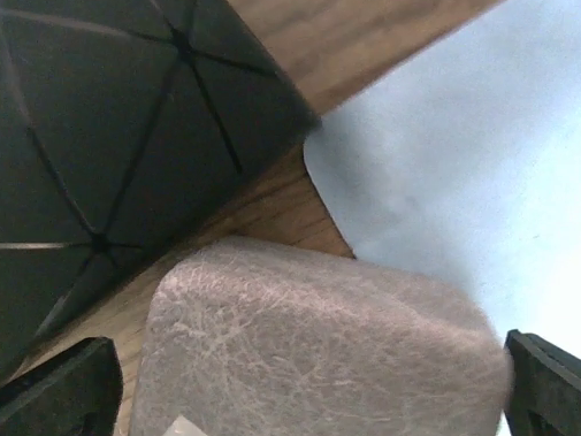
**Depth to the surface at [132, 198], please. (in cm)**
8.0 centimeters

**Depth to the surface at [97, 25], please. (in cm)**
7.2 centimeters

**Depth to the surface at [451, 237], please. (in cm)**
10.7 centimeters

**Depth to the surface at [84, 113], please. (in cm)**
7.5 centimeters

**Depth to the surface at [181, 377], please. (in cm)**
8.1 centimeters

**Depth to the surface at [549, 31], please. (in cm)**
9.6 centimeters

